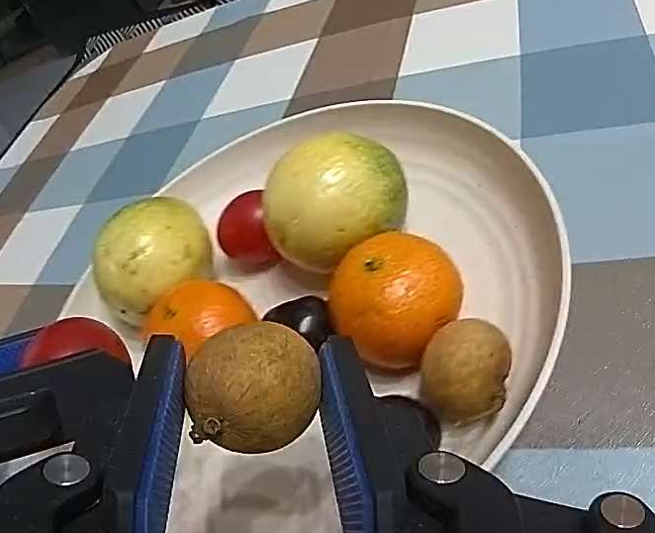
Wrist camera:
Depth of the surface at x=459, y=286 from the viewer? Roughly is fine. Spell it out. One hundred seventy-eight millimetres.
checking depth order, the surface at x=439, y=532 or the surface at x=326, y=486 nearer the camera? The surface at x=439, y=532.
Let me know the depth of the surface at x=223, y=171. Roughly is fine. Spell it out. Two hundred seventy-four millimetres.
